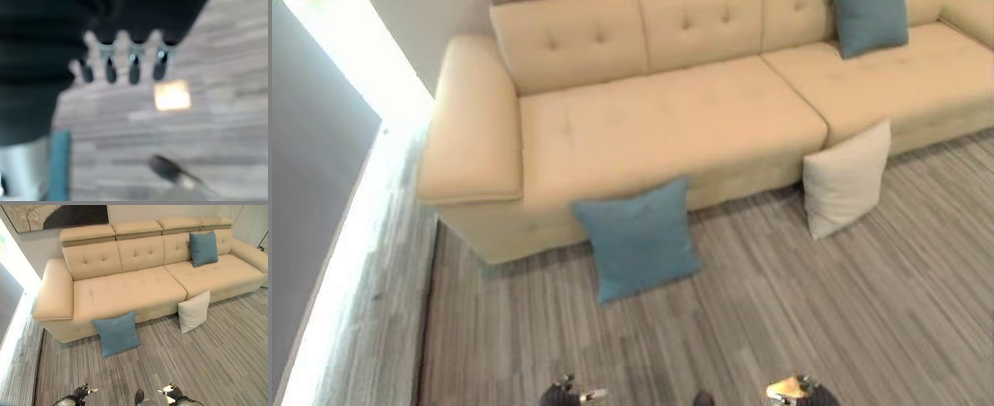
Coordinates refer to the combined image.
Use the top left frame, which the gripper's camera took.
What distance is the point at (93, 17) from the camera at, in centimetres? 6.6cm
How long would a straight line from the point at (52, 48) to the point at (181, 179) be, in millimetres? 546mm
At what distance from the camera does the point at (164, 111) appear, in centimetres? 57.2cm
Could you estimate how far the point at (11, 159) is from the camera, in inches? 3.6in
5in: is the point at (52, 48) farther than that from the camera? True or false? false
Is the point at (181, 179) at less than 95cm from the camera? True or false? true
